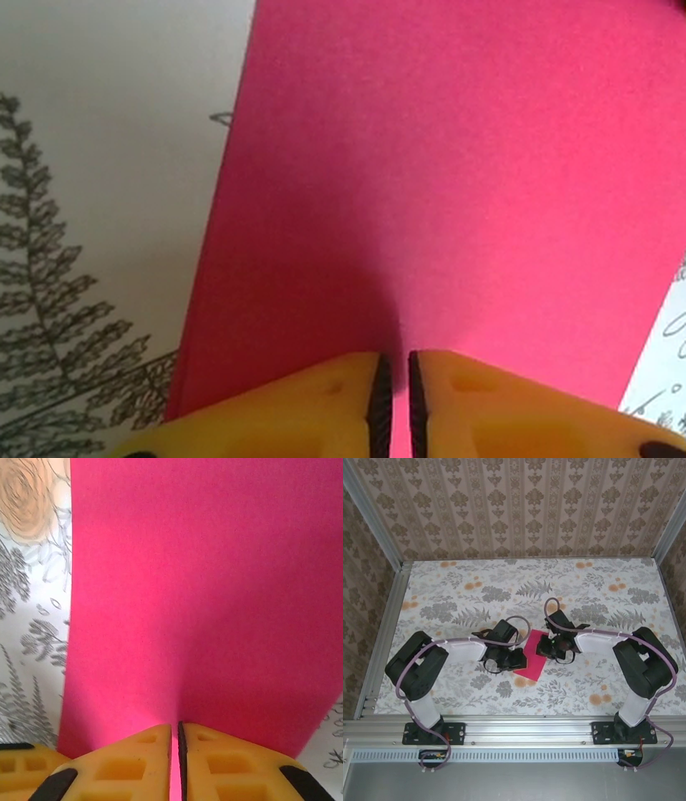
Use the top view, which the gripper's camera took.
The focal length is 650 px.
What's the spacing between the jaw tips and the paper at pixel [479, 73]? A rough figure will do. 5 cm
